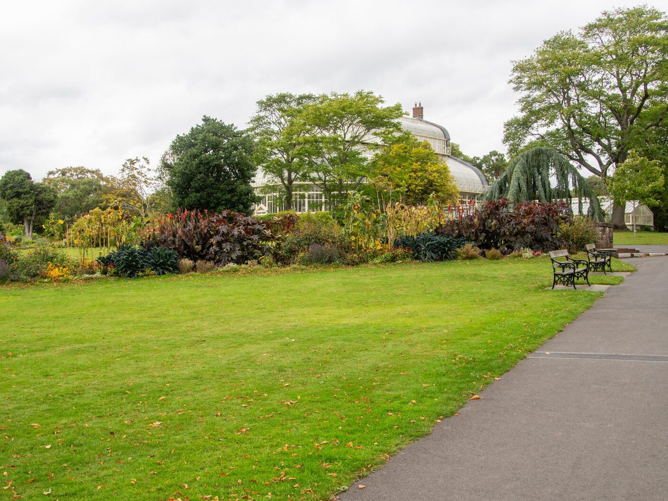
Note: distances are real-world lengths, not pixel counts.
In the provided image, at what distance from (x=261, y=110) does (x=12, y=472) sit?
48001mm

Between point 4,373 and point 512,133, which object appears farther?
point 512,133

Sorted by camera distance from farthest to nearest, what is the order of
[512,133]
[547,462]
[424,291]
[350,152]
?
[512,133] → [350,152] → [424,291] → [547,462]

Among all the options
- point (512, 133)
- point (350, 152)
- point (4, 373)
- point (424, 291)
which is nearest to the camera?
point (4, 373)

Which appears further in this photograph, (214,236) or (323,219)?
(323,219)

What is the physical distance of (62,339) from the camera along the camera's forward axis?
26.8 ft

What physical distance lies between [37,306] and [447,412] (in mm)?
10281

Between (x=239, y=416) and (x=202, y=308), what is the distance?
6710 mm

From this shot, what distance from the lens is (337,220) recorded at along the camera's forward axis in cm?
2291

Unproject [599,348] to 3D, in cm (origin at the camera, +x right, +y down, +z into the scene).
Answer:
(328, 122, 696)

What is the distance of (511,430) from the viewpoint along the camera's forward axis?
4.36 meters

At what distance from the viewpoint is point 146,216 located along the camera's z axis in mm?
33609

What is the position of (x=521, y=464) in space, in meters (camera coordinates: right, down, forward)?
(1.25, 1.43, 3.75)

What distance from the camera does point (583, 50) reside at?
41.3m

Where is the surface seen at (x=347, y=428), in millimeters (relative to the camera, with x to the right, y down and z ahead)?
(108, 1404, 4427)

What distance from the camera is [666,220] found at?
4422 cm

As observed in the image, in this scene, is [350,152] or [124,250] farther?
[350,152]

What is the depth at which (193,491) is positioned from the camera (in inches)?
135

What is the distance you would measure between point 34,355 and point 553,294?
936 centimetres

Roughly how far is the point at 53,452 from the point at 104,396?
4.40ft

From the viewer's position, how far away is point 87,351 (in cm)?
737

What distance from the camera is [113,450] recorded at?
4.12 m

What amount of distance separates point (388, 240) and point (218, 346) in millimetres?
13683
